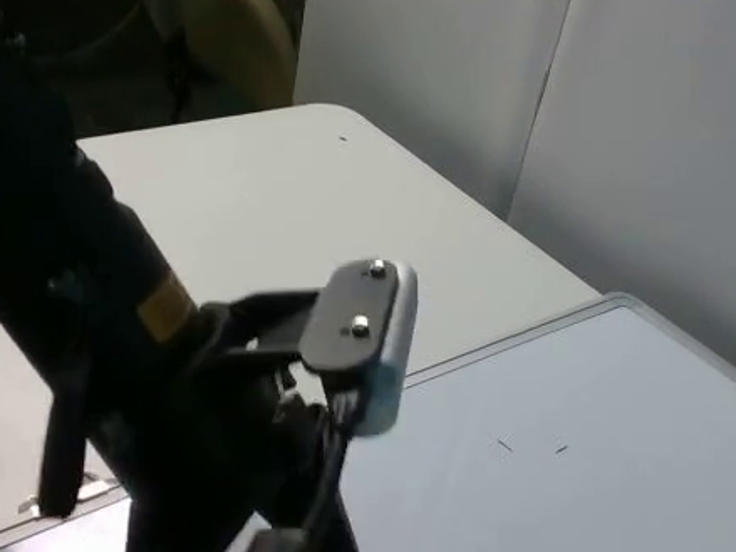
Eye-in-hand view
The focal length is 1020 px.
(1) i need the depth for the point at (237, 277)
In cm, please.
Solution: 83.7cm
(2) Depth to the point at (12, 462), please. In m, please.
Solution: 0.628m
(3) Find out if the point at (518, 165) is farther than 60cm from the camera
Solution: Yes
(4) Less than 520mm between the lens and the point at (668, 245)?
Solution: No
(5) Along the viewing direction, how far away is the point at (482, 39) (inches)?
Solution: 41.0in
